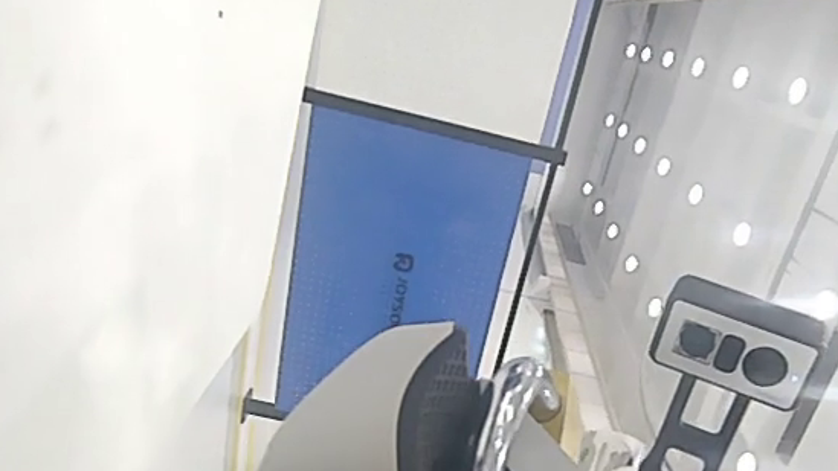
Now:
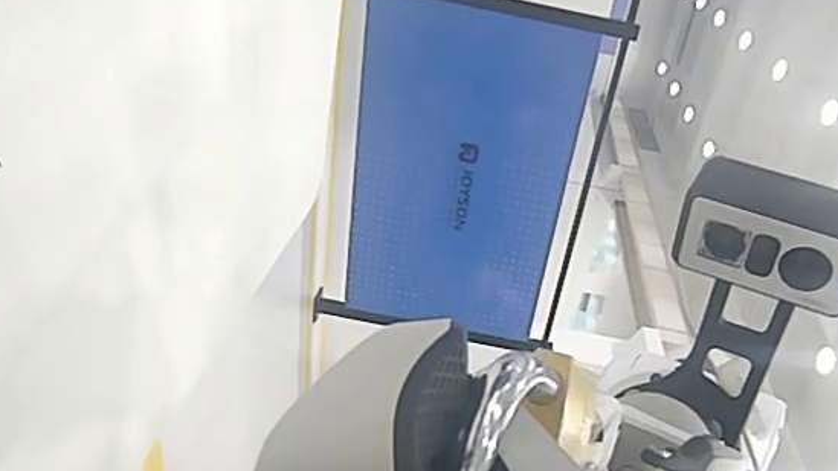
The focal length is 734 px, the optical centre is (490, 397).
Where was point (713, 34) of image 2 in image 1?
[634, 160]
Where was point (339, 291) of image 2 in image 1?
[269, 392]
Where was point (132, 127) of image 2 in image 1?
[104, 250]
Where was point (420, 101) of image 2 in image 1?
[359, 212]
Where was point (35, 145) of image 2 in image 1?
[20, 270]
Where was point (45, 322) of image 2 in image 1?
[8, 434]
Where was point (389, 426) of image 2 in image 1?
moved
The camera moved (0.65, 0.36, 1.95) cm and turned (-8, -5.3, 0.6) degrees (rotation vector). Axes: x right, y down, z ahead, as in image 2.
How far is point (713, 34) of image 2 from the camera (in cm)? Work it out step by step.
In image 1: (634, 160)
Lens distortion: small
Without the rotation = (634, 160) rotated by (8, 5.3, -0.6) degrees = (714, 31)
Parallax in y = 31 - 34 = -3 px, too small to triangulate
Depth ≈ 786.6 cm
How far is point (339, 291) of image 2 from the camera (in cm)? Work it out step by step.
In image 1: (269, 392)
Lens distortion: small
Without the rotation = (269, 392) rotated by (8, 5.3, -0.6) degrees = (339, 292)
Parallax in y = 292 - 291 = 1 px, too small to triangulate
Depth ≈ 336.7 cm
